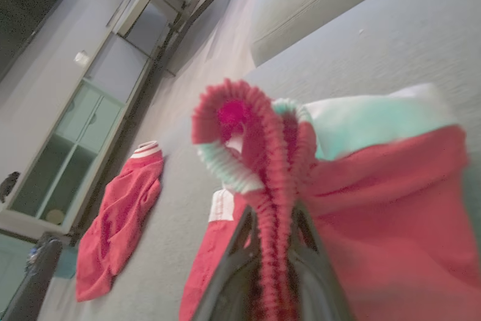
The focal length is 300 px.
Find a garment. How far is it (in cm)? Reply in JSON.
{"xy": [109, 241], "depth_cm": 43.1}
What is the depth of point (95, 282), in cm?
43.1
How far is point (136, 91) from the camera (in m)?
2.35
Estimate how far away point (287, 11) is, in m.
0.51
